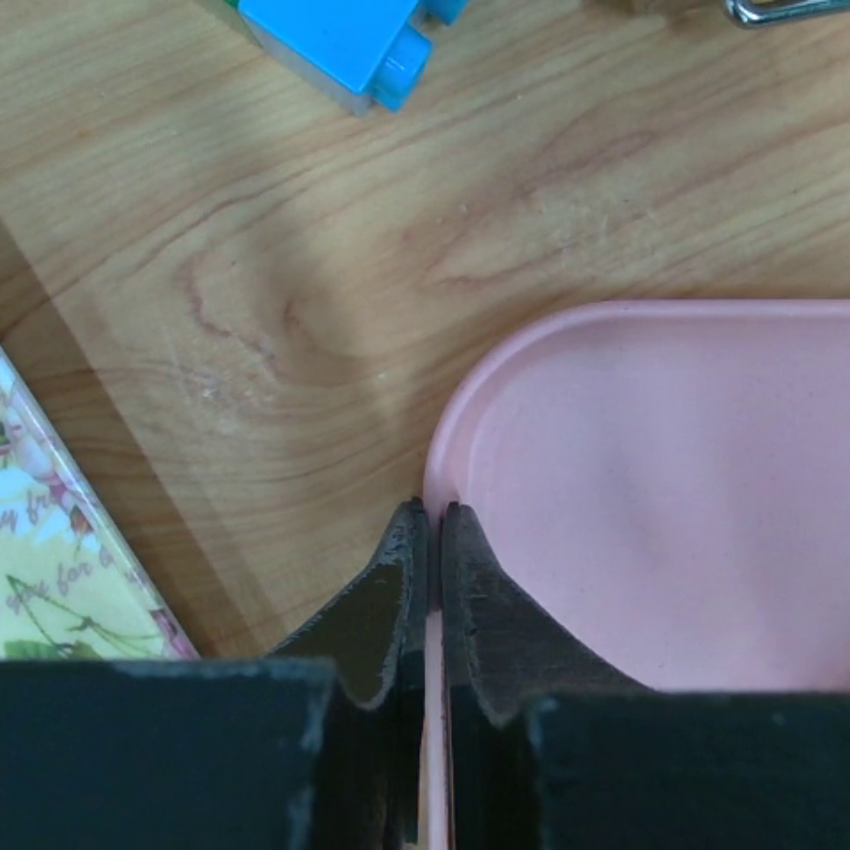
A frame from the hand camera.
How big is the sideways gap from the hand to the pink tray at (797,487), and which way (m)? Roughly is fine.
right: 0.07
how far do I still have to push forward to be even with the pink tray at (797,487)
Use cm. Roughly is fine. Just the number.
1
